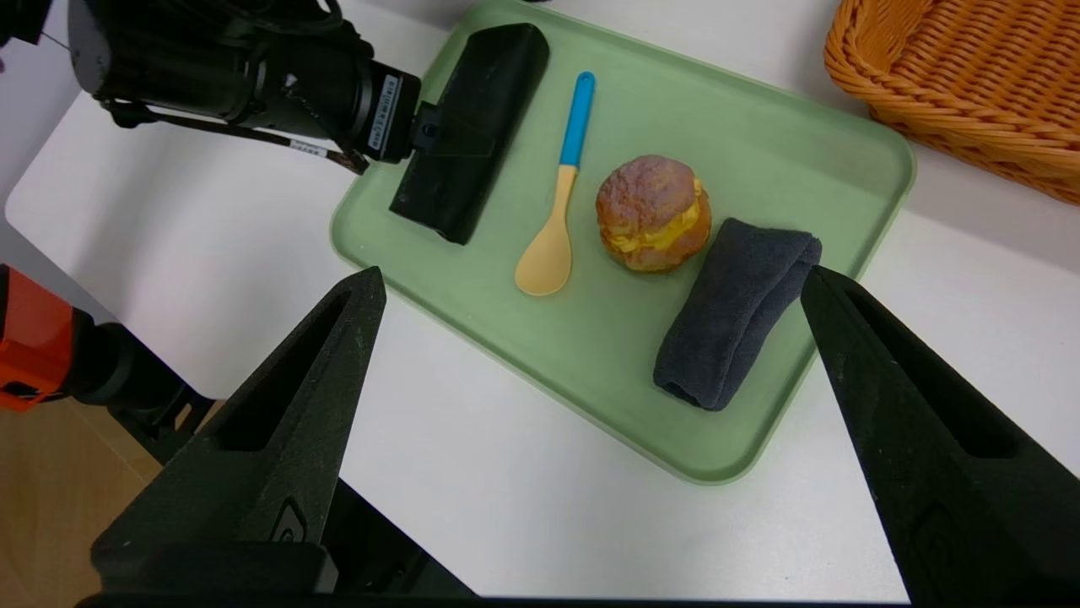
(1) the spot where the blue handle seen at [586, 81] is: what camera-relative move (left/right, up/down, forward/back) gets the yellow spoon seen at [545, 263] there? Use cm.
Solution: right 3.2, up 14.3, forward 1.3
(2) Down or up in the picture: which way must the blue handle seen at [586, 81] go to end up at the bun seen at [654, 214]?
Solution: down
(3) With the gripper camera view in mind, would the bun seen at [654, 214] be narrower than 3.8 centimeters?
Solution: no
